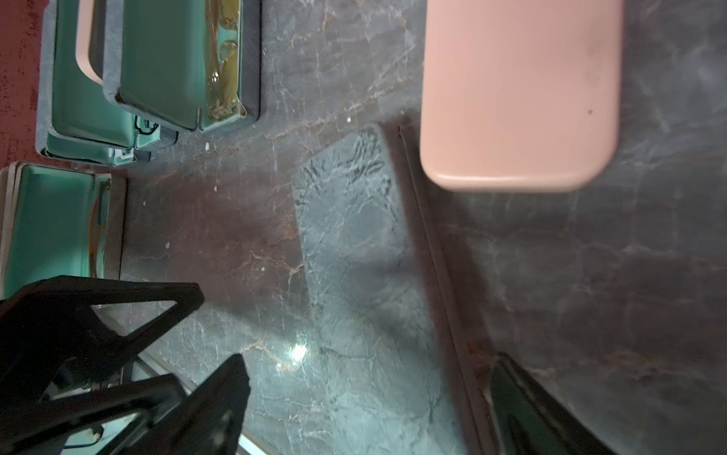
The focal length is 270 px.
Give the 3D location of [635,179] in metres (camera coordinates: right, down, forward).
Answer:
(0.107, -0.018, 0.106)

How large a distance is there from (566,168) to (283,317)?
0.622 feet

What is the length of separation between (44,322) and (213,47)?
0.722 ft

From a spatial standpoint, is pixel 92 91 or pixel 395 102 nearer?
pixel 395 102

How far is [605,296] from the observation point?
110mm

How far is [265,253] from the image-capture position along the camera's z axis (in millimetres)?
219

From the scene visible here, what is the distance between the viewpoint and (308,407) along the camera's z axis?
192mm

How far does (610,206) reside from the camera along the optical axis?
0.11 metres

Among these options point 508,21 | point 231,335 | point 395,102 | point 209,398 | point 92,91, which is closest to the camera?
point 209,398

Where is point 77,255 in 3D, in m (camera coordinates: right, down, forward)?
(-0.392, 0.035, 0.382)

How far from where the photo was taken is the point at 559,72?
0.09m

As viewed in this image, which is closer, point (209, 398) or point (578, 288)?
point (209, 398)

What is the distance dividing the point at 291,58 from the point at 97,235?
349mm

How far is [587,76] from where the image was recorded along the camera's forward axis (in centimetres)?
9.0

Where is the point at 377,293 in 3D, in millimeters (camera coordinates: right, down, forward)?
(7, 28, 128)

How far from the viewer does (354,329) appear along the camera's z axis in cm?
13.4

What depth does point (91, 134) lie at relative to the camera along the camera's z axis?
0.951 feet

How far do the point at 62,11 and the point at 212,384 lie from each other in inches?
15.68

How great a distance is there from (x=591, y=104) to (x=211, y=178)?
28.2 centimetres

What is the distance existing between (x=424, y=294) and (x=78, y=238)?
1.616 ft

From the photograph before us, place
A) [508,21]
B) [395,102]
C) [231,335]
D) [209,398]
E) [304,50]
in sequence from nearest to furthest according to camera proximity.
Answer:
[209,398] → [508,21] → [395,102] → [304,50] → [231,335]

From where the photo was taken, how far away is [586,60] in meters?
0.09

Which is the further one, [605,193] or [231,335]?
[231,335]
